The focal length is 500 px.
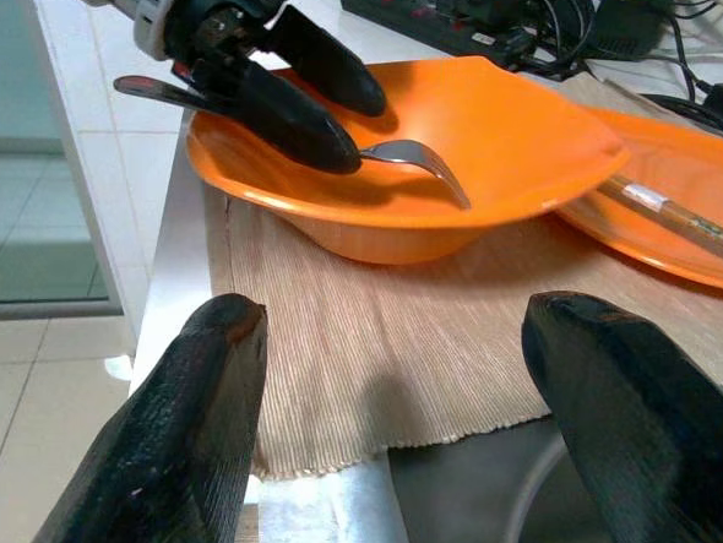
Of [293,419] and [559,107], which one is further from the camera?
[559,107]

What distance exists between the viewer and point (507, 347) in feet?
0.67

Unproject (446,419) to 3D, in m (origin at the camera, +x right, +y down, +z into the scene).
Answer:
(0.030, 0.052, 0.174)

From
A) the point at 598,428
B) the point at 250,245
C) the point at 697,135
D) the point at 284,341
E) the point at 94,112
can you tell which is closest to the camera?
the point at 598,428

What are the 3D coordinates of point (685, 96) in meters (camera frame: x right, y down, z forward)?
(0.335, -0.181, 0.504)

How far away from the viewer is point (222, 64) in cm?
21.8

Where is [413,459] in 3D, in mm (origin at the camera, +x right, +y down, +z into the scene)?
(17, 63, 164)

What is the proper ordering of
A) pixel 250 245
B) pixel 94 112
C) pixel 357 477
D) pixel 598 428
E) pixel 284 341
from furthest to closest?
1. pixel 94 112
2. pixel 250 245
3. pixel 284 341
4. pixel 357 477
5. pixel 598 428

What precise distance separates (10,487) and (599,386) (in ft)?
3.60

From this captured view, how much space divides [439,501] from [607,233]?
0.18 metres

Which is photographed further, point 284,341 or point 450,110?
point 450,110

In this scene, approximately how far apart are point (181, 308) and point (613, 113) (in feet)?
1.27

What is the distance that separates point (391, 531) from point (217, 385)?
0.10m

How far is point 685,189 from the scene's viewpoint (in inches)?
13.09

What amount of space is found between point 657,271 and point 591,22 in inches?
13.30

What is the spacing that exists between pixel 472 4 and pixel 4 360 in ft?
3.67

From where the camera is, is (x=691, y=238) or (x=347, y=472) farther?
(x=691, y=238)

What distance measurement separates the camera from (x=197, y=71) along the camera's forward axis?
0.714ft

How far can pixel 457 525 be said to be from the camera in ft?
0.50

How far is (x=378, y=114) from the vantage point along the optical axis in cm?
28.8

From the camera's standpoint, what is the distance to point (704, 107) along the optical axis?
44.6cm

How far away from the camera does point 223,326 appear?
0.08 m

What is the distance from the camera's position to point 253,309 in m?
0.09
